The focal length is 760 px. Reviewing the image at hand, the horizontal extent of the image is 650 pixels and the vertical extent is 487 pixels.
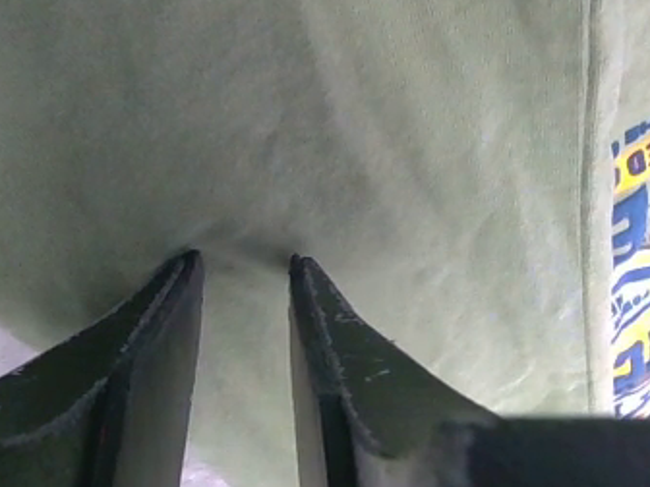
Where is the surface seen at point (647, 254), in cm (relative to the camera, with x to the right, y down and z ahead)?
(9.3, 0.3, 22.6)

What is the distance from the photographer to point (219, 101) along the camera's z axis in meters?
0.131

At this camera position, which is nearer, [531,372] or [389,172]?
[389,172]

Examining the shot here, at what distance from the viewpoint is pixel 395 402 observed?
8.0 cm

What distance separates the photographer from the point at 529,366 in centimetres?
23.5

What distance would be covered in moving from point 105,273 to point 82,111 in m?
0.036

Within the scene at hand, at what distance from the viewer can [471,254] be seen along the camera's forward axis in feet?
0.619

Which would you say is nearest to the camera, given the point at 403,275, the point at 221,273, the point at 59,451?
the point at 59,451

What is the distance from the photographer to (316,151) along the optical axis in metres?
0.146

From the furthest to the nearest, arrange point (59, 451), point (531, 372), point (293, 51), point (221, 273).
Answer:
point (531, 372), point (221, 273), point (293, 51), point (59, 451)

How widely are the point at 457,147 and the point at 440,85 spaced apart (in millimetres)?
17

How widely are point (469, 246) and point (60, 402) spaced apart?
0.127 meters

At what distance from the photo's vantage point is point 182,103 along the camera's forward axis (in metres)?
0.129

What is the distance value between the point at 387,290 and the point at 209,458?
0.216 ft

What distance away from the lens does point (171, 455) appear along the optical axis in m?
0.136

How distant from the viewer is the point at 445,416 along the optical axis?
76 mm

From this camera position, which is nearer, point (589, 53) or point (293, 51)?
point (293, 51)

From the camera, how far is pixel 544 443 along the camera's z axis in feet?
0.113

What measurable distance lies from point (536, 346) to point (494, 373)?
1.5cm

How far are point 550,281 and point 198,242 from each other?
10.6 centimetres

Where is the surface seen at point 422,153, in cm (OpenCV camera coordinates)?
(2.0, -1.9, 15.9)

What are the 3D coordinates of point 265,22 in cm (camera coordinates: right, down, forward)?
(-1.0, -3.7, 12.5)

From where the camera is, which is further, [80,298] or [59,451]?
[80,298]
